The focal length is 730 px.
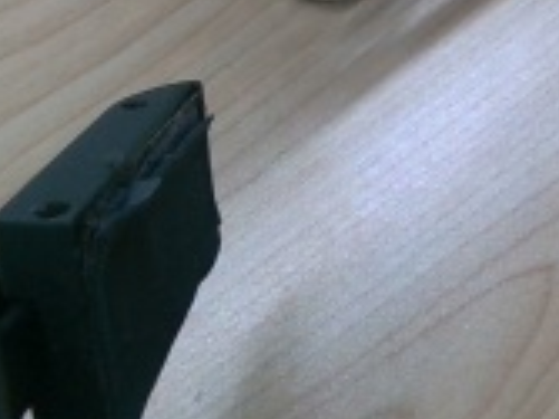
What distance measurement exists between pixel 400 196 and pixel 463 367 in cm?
3.7

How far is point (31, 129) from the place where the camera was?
0.165 meters

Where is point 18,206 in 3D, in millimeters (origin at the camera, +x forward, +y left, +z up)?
(79, 25, 1)

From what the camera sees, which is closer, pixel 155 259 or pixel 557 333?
pixel 155 259

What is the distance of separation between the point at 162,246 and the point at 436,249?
6.9cm

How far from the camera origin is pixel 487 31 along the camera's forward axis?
0.538 feet

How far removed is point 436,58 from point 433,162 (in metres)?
0.027

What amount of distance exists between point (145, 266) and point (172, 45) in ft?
0.305

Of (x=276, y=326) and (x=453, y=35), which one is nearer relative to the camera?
(x=276, y=326)

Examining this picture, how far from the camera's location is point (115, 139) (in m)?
0.091

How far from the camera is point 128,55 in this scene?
17.0 cm

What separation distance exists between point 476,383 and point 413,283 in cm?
2.2

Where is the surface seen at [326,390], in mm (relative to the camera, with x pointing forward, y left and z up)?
(138, -9, -33)

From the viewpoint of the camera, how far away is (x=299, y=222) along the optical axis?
15.1 centimetres

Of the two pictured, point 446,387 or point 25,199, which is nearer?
point 25,199

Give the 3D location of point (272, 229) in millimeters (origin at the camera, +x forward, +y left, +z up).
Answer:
(151, 1, -4)

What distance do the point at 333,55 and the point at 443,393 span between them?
78 mm

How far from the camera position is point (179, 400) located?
14.0 centimetres

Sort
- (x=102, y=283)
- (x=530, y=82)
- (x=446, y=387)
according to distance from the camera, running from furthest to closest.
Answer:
(x=530, y=82) > (x=446, y=387) > (x=102, y=283)

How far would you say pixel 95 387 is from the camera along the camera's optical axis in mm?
81

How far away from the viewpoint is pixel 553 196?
0.481 feet

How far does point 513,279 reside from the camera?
5.55 inches

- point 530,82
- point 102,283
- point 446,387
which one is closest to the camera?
point 102,283
